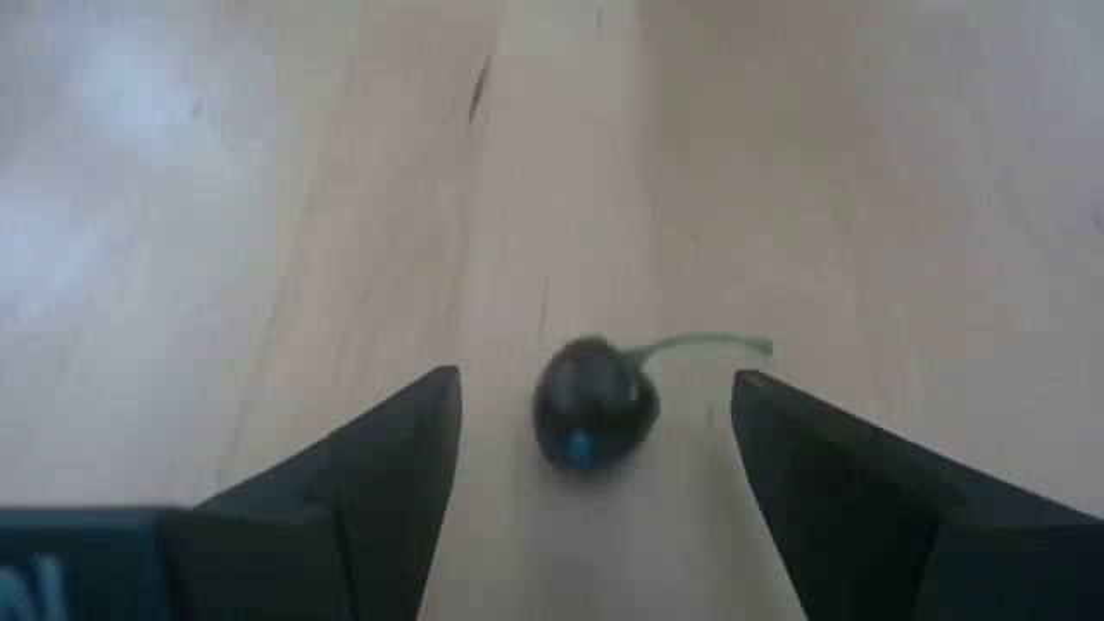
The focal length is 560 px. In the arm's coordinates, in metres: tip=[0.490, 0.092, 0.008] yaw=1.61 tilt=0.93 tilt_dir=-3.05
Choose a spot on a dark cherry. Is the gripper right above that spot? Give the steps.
Dark cherry: pixel (594, 402)
Going straight down, the gripper lands at: (607, 406)
Gap right in the picture ≈ -0.003 m
Gap up in the picture ≈ 0.000 m
Picture right, in the arm's axes = (cos(yaw), sin(yaw)) = (cos(1.61), sin(1.61)) = (-0.039, 0.999)
Picture up, in the arm's axes = (-sin(yaw), cos(yaw)) = (-0.999, -0.039)
Move = gap right * picture right + gap up * picture up = -0.003 * (-0.039, 0.999) + 0.000 * (-0.999, -0.039) = (0.000, -0.003) m
New position = tip + move = (0.490, 0.092) + (0.000, -0.003) = (0.490, 0.089) m
Length of the move = sqrt(0.000^2 + (-0.003)^2) = 0.003 m
Lined up (within 0.02 m)? 0.003 < 0.02, so yes
